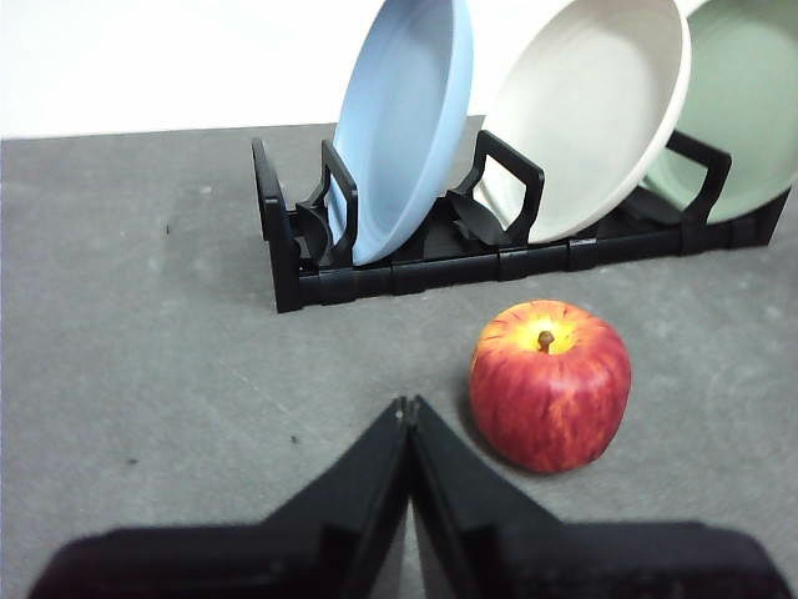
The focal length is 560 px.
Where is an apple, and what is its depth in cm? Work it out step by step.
Location: (550, 383)
Opposite edges: (521, 464), (574, 306)
Size in pixels = √((574 − 521)² + (464 − 306)²) = 167 px
Physical size ≈ 7.6 cm
Depth = focal length × physical size ÷ size in pixels = 560 × 7.6 ÷ 167 = 25.5 cm
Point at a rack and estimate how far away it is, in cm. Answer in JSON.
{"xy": [461, 246], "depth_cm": 44.6}
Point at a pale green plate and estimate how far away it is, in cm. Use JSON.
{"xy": [741, 109], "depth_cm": 46.1}
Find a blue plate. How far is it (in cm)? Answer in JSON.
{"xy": [405, 102], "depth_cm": 41.3}
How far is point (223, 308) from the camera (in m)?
0.377
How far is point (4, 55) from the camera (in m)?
0.610
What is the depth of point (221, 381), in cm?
31.7
